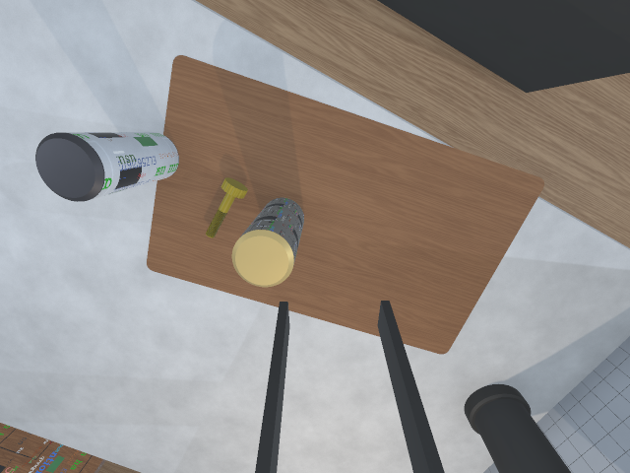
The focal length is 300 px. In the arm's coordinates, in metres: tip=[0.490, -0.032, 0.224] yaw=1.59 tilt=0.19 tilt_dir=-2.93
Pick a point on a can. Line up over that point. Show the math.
Can: pixel (270, 243)
Spot straight below the gripper: (329, 212)
Gap right in the image ≈ -0.050 m
Gap up in the image ≈ 0.009 m (measured parallel to the ground, though from here the point appears below the landing spot)
Image right, in the arm's axes = (cos(yaw), sin(yaw)) = (cos(1.59), sin(1.59)) = (-0.019, 1.000)
Image up, in the arm's axes = (-sin(yaw), cos(yaw)) = (-1.000, -0.019)
Move = gap right × image right + gap up × image up = -0.050 × (-0.019, 1.000) + 0.009 × (-1.000, -0.019) = (-0.008, -0.050) m
Target = tip + move = (0.490, -0.032) + (-0.008, -0.050) = (0.482, -0.082) m
Length of the move = √((-0.008)² + (-0.050)²) = 0.051 m
Lined up before the move (within 0.02 m)? 0.051 ≥ 0.02, so no
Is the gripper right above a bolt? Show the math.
Bolt: pixel (232, 192)
Spot straight below the gripper: (329, 212)
Gap right in the image ≈ -0.110 m
Gap up in the image ≈ 0.031 m
Image right, in the arm's axes = (cos(yaw), sin(yaw)) = (cos(1.59), sin(1.59)) = (-0.019, 1.000)
Image up, in the arm's axes = (-sin(yaw), cos(yaw)) = (-1.000, -0.019)
Move = gap right × image right + gap up × image up = -0.110 × (-0.019, 1.000) + 0.031 × (-1.000, -0.019) = (-0.029, -0.111) m
Target = tip + move = (0.490, -0.032) + (-0.029, -0.111) = (0.461, -0.143) m
Length of the move = √((-0.029)² + (-0.111)²) = 0.115 m
Lined up (within 0.02 m)? 0.115 ≥ 0.02, so no
